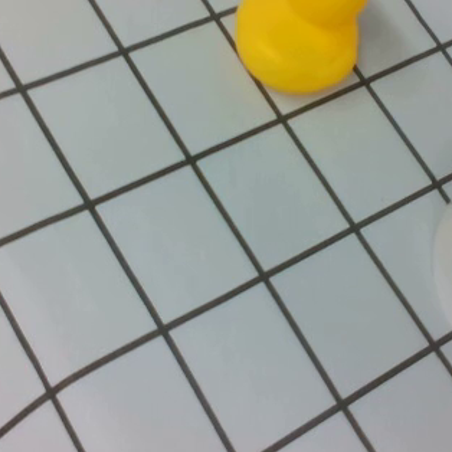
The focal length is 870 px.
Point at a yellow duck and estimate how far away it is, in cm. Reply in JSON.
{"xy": [297, 29], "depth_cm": 31.0}
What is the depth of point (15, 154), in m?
0.291
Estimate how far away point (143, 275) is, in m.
0.284
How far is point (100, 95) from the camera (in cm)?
30.8
